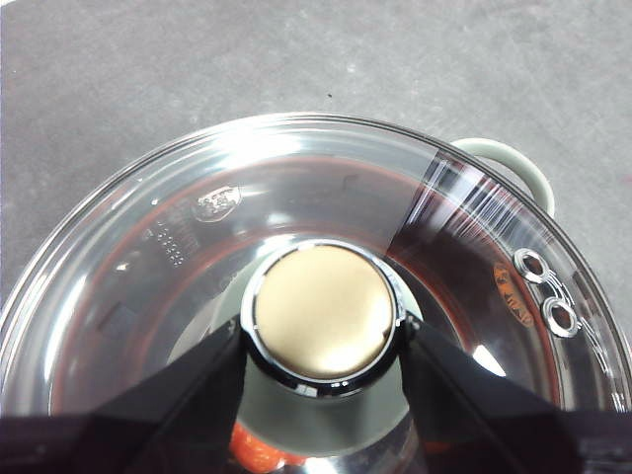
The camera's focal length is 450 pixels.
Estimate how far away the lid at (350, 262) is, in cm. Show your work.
Physical size: about 24.2 cm
Edges: (28, 265), (582, 261)
Size in pixels = sqrt((582 - 28)^2 + (265 - 261)^2) = 554 px
Distance from the camera = focal length * physical size / size in pixels = 450 * 24.2 / 554 = 19.7 cm
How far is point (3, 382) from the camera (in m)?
0.171
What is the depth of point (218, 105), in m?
0.408
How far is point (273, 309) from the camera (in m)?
0.115
